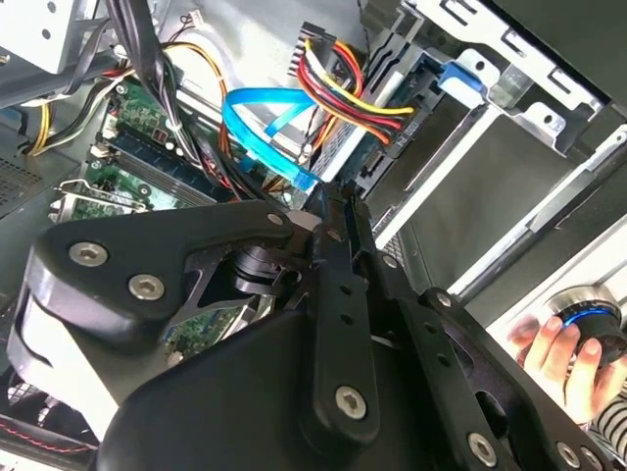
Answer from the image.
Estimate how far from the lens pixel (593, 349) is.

Approximately 344 millimetres.

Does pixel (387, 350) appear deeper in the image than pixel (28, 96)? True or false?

false

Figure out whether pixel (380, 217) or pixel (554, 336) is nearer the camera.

Should be pixel (380, 217).

